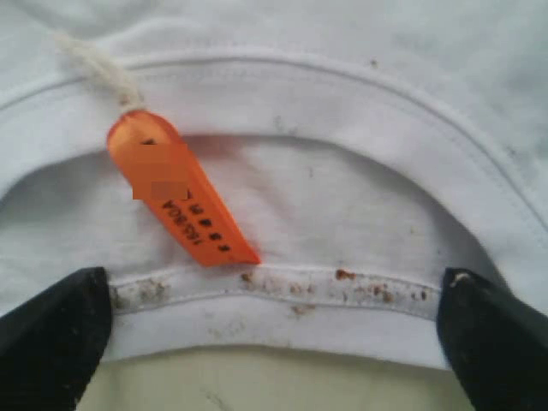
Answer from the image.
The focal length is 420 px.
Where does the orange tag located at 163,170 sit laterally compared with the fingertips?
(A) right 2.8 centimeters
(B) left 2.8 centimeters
(B) left 2.8 centimeters
